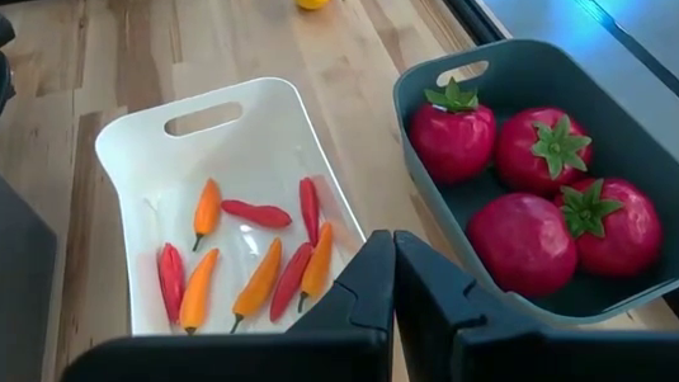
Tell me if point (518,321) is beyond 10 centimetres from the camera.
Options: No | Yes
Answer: No
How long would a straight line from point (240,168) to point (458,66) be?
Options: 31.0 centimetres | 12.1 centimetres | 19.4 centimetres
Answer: 19.4 centimetres
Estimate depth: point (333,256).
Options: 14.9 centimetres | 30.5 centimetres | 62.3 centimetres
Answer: 30.5 centimetres
